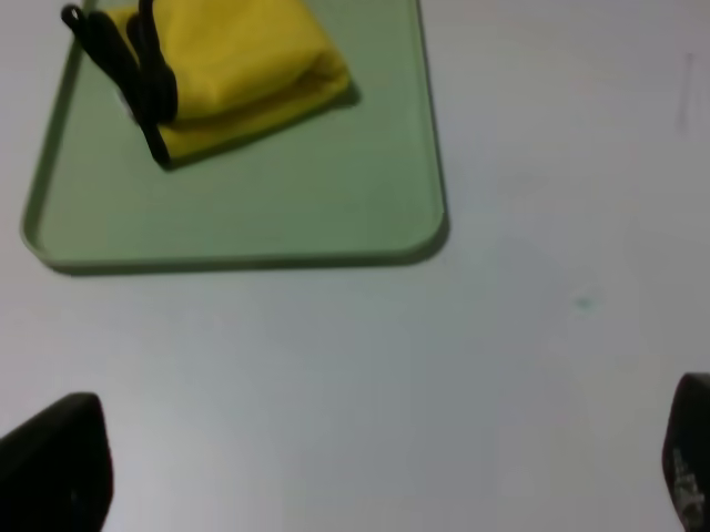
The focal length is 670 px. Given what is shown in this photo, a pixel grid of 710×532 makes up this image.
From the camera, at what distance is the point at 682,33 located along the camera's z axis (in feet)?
1.766

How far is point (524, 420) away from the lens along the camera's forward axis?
0.371m

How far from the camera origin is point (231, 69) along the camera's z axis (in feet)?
1.478

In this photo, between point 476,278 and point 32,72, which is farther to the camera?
point 32,72

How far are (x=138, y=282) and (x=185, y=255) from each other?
1.30 inches

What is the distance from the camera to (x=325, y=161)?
468 mm

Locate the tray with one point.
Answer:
(279, 212)

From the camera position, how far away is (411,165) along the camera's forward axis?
0.466 metres

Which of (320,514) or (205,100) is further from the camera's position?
(205,100)

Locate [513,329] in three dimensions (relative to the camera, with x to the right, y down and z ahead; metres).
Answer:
(0.094, 0.040, 0.400)

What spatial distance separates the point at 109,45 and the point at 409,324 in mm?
276

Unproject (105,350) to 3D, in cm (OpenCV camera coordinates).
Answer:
(-14.5, 5.2, 39.7)

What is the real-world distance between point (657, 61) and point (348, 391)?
356mm

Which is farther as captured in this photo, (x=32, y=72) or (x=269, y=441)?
(x=32, y=72)

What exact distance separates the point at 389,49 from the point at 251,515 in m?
0.356

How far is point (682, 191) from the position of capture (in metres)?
0.454

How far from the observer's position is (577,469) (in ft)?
1.170

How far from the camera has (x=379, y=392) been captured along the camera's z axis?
0.381m
